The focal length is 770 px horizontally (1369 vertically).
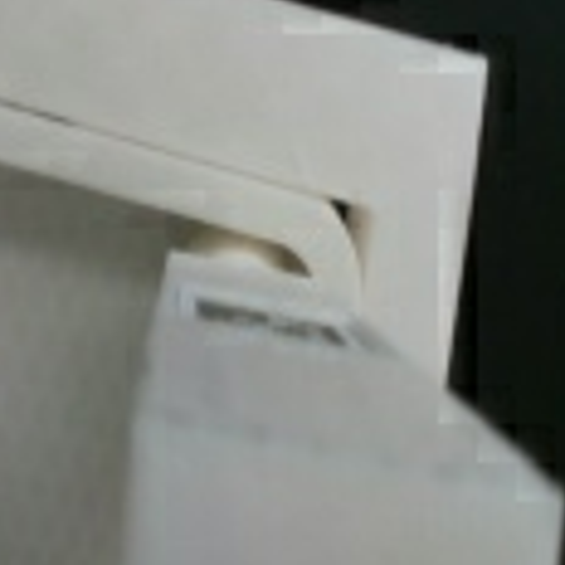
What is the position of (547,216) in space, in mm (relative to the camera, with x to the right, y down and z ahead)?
(65, -9, 191)

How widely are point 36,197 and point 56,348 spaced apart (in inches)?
0.80

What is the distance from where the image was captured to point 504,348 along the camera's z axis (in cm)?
19.4

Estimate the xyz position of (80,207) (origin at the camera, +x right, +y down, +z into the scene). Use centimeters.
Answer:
(-4.6, -1.0, 17.4)

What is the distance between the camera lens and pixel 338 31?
0.154 m

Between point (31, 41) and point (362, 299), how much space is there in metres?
0.072

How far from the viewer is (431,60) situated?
0.513 ft

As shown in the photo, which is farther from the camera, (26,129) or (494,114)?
(494,114)

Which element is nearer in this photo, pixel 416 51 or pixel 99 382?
pixel 416 51

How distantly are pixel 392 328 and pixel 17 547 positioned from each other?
9.4 centimetres

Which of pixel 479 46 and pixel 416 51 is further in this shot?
pixel 479 46

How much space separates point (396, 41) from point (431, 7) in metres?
0.031

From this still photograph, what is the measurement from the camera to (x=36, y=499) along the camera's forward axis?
0.593ft

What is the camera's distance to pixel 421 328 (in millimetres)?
162

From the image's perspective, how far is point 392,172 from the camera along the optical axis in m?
0.158

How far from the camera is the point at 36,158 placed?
5.97 inches

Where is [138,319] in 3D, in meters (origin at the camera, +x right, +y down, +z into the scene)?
(-0.033, 0.005, 0.178)

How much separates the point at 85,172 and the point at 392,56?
2.47 inches

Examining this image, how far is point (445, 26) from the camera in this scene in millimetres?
184

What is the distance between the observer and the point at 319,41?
154 mm

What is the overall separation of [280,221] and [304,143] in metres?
0.010
